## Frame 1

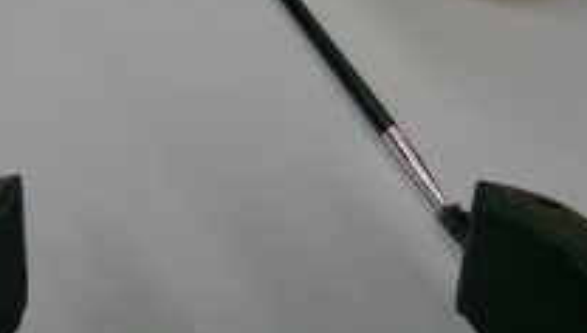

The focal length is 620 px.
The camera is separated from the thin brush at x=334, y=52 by 22 cm.
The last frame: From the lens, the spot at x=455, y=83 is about 22 cm away.
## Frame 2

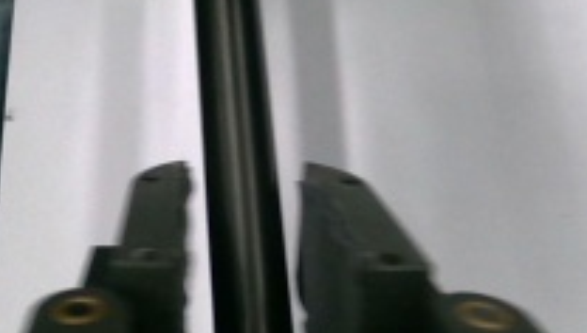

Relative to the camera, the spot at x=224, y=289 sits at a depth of 9 cm.
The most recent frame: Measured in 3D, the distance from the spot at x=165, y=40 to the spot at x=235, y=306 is 12 cm.
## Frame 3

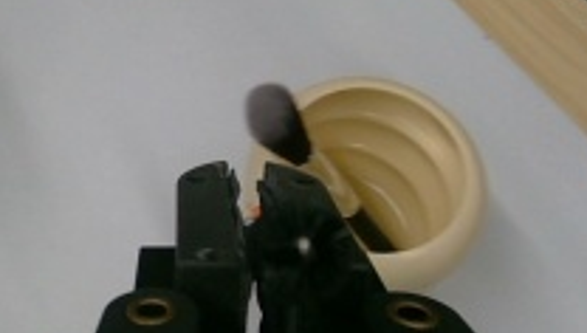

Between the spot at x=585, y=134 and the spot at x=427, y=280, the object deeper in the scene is the spot at x=585, y=134.
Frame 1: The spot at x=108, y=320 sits 15 cm from the camera.
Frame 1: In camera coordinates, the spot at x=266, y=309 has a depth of 16 cm.
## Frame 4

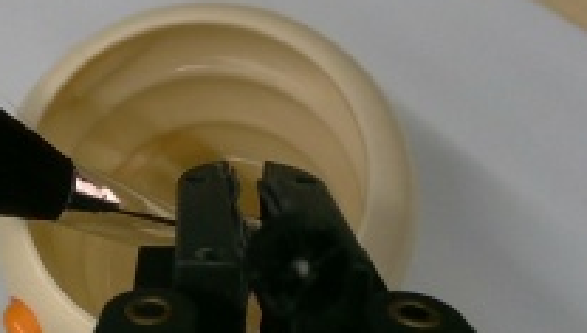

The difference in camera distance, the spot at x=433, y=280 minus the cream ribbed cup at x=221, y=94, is 5 cm.
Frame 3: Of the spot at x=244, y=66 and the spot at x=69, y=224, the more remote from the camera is the spot at x=244, y=66.
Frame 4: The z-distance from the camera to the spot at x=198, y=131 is 19 cm.
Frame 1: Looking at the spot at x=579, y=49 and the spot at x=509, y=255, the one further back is the spot at x=579, y=49.
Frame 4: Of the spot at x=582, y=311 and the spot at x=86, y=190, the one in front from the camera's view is the spot at x=86, y=190.
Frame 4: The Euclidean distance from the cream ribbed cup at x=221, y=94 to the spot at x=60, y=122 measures 5 cm.
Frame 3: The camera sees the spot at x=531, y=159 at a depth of 39 cm.
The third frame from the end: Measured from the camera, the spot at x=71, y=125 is 17 cm away.
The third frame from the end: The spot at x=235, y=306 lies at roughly 9 cm from the camera.
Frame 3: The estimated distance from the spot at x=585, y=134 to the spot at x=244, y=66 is 21 cm.
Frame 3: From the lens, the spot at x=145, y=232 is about 34 cm away.
